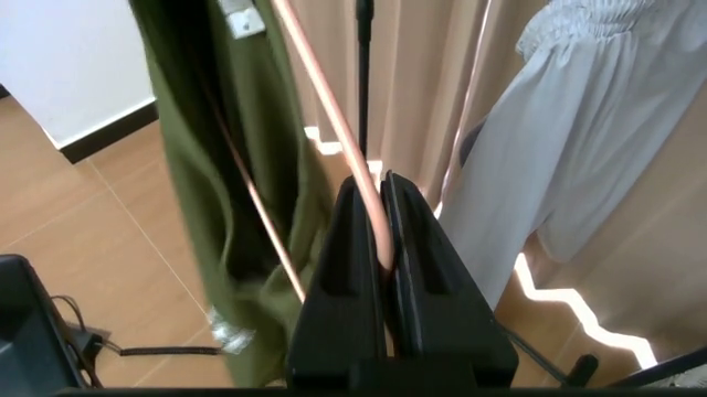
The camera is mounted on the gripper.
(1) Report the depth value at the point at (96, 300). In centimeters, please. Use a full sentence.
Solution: The estimated depth of the point at (96, 300) from the camera is 132.1 cm.
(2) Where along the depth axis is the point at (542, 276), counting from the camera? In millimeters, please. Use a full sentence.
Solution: The point at (542, 276) has a depth from the camera of 1093 mm.
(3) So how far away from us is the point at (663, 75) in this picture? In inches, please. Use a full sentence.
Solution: The distance between the lens and the point at (663, 75) is 16.6 in.
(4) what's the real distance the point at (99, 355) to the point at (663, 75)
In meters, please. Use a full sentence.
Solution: The Euclidean distance from the point at (99, 355) to the point at (663, 75) measures 1.578 m.
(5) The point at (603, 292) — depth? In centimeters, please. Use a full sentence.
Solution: Seen from the camera, the point at (603, 292) lies at a depth of 101.0 cm.
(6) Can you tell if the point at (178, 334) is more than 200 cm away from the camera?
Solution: no
